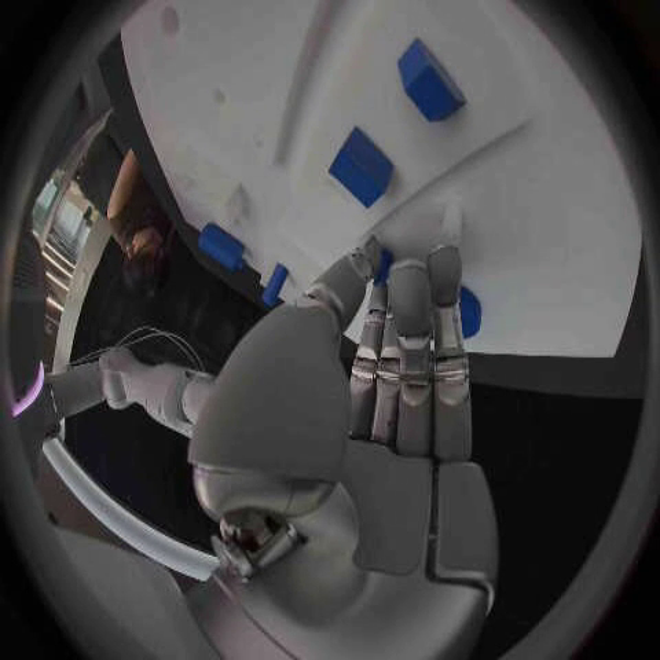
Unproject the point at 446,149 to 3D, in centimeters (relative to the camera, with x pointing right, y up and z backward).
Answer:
(4.1, 5.2, -4.8)

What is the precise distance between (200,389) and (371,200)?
0.34m

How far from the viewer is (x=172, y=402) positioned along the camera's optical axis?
0.916 feet

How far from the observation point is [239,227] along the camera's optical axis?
0.644 ft

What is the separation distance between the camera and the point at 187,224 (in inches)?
11.84

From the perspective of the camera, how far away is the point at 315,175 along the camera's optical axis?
0.296 feet

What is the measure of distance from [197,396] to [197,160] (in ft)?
0.91

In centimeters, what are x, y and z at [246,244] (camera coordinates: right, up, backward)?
(-11.6, 9.4, -22.8)

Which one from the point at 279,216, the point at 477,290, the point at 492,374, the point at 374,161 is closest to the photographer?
the point at 374,161

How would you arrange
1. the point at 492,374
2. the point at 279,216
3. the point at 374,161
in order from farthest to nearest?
the point at 492,374 > the point at 279,216 > the point at 374,161

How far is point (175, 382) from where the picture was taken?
29.6 centimetres

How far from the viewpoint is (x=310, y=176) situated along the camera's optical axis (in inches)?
3.65

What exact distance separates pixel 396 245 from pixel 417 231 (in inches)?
0.77

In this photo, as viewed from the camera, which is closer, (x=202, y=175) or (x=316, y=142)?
(x=316, y=142)

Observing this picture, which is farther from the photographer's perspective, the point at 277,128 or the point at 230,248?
the point at 230,248

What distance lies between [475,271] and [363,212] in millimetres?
75

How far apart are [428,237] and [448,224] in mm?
28

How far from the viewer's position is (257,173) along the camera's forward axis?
0.11m

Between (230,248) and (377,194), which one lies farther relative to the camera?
(230,248)

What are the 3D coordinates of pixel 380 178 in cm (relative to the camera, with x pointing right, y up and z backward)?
(1.8, 4.6, -6.1)

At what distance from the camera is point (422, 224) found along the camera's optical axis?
3.59 inches

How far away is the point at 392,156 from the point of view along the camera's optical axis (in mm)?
62

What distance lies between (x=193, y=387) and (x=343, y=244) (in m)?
0.31
